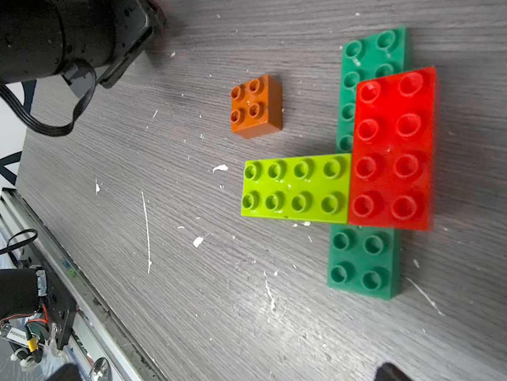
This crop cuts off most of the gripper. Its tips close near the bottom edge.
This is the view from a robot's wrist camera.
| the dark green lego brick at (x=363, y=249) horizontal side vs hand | right |
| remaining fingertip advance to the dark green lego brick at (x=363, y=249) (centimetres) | 7 |
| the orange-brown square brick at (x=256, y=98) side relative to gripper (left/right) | right |
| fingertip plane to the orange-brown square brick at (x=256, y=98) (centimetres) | 16 |
